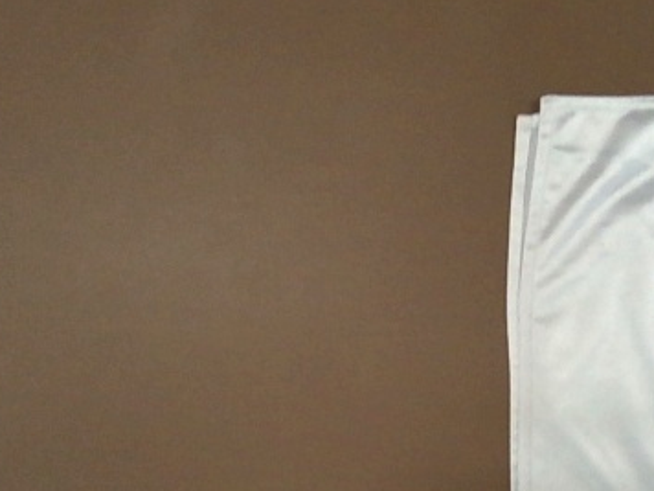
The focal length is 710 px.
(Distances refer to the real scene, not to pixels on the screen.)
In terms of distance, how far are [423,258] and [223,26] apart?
26.0cm

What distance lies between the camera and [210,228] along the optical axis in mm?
620

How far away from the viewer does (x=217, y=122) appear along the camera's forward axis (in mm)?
629

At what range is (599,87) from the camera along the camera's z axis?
59.0cm

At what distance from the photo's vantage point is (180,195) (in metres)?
0.626

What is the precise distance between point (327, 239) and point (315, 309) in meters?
0.060

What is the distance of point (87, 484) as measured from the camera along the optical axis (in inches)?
23.99

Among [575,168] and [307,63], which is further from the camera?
[307,63]

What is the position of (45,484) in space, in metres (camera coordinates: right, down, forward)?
(-0.242, 0.206, 0.614)

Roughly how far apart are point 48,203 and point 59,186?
1.7 centimetres

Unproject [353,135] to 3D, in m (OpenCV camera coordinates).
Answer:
(0.024, -0.091, 0.613)

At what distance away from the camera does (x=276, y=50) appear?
628 millimetres

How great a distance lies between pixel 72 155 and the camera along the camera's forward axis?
2.102 ft

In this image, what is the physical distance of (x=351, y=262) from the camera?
1.975 feet

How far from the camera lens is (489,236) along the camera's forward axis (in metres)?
0.590

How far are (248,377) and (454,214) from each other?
22.1 cm

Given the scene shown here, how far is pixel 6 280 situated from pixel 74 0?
0.247m

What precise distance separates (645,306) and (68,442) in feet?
1.645

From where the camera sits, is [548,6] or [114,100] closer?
[548,6]

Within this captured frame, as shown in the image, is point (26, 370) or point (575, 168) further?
point (26, 370)

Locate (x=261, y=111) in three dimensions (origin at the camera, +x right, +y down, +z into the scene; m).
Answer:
(-0.054, -0.112, 0.625)
